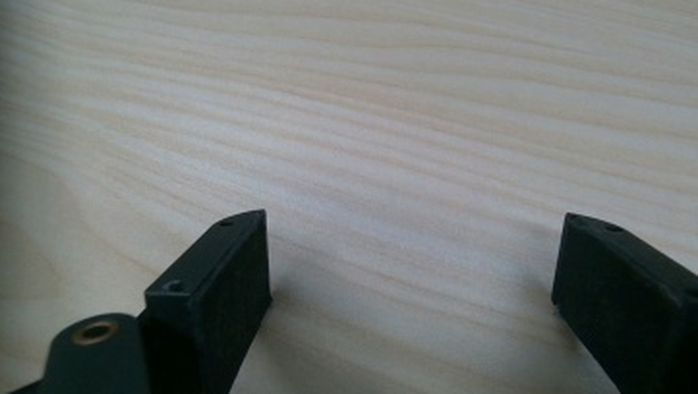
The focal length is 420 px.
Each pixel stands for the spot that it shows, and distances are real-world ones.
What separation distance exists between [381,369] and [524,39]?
0.13 meters

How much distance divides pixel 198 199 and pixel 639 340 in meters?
0.11

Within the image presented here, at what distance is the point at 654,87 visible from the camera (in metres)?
0.14

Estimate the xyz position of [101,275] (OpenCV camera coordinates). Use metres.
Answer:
(-0.063, 0.020, 0.110)

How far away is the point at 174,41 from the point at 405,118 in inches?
3.56

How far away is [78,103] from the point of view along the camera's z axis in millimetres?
143

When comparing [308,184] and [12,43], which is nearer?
[308,184]

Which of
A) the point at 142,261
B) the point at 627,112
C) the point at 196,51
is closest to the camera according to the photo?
the point at 142,261

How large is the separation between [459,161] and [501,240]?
2.8cm

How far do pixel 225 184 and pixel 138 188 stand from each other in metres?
0.03

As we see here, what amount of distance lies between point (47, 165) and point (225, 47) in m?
0.07

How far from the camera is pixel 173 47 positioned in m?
0.16

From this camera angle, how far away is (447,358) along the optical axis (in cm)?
9.5

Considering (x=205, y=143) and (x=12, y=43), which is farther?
(x=12, y=43)

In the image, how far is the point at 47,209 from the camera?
0.398 feet

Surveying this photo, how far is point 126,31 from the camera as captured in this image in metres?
0.16

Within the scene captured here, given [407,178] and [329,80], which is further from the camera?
[329,80]

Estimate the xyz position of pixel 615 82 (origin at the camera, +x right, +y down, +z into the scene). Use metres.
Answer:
(0.091, -0.039, 0.139)

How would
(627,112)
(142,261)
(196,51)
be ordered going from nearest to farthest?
(142,261) → (627,112) → (196,51)

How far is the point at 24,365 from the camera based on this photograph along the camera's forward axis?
0.10 m

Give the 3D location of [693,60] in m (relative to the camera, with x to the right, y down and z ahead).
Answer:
(0.122, -0.048, 0.143)

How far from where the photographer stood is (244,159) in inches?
5.04

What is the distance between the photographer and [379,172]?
123 mm
